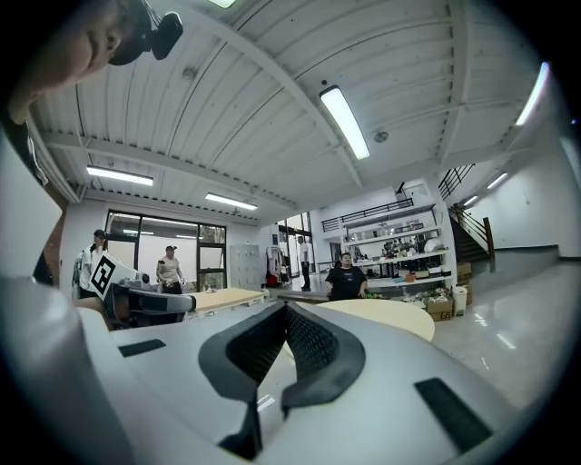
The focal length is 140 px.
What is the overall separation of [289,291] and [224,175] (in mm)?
3564

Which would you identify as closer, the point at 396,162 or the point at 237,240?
the point at 396,162

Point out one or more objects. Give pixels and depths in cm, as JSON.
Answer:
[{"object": "table", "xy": [390, 315], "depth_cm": 70.9}]

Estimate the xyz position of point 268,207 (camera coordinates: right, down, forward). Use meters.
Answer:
(-0.590, -0.874, 4.150)

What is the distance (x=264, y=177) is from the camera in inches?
103.26

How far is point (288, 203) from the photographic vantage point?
148.77 inches

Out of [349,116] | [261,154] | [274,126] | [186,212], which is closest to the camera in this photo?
[349,116]

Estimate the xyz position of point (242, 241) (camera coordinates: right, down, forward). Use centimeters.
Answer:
(-159.2, 18.9, 476.7)

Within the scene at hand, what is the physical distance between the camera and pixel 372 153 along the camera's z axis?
6.673ft

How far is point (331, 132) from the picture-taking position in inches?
56.43

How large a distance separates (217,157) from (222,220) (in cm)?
260.0

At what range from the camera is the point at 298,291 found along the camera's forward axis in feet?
12.977

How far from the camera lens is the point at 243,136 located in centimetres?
159.2

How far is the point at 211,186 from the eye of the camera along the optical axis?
8.683 feet

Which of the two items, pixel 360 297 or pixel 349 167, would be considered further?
pixel 349 167

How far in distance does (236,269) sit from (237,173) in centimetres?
270.2

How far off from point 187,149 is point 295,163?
5.816 feet

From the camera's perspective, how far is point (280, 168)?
2387 millimetres
